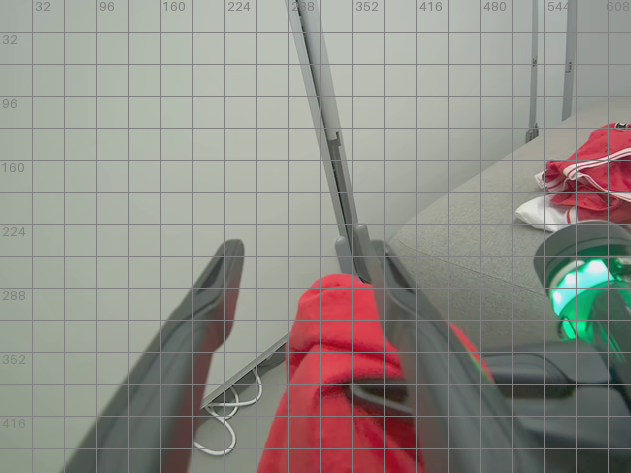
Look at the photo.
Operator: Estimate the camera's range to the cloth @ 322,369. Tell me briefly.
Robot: It's about 4.4 inches away.
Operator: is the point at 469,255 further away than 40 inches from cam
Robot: no
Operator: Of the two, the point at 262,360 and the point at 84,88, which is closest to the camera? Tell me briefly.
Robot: Closer: the point at 84,88
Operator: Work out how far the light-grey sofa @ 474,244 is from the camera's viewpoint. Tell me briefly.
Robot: Around 19.6 inches.
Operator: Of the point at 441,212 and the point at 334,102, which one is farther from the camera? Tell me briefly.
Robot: The point at 334,102 is the farther one.
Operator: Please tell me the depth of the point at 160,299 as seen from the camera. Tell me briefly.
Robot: The camera is 23.6 inches from the point at 160,299.
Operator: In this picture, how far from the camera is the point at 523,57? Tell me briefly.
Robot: The camera is 46.7 inches from the point at 523,57.
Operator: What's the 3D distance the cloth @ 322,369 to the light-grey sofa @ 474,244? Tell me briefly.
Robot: That's roughly 18.0 inches.
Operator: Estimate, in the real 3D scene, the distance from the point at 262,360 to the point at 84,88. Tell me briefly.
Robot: About 25.9 inches.
